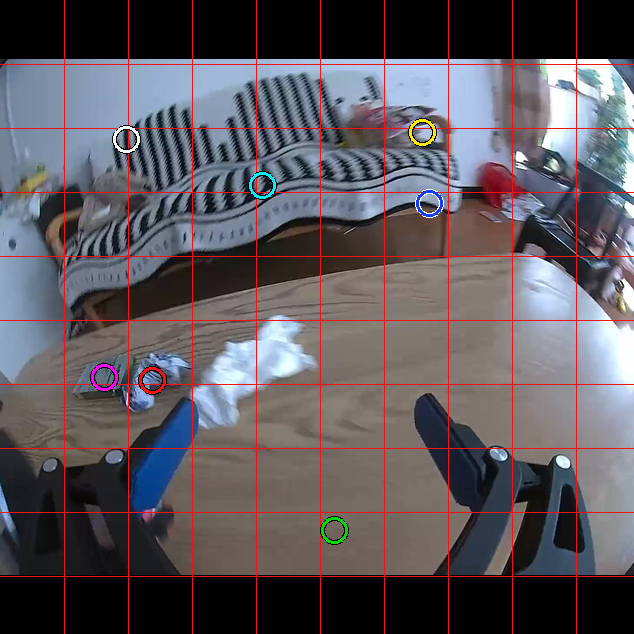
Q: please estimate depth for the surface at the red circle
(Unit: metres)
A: ~0.243 meters
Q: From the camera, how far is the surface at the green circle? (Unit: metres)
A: ~0.145 meters
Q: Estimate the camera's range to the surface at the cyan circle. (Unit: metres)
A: ~0.757 meters
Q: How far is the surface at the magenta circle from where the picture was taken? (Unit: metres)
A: ~0.256 meters
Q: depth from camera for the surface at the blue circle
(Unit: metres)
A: ~0.875 meters
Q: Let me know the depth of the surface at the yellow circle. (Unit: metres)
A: ~0.916 meters
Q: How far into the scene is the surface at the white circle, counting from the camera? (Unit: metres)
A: ~0.881 meters
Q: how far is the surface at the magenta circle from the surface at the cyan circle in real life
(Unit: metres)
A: ~0.710 meters
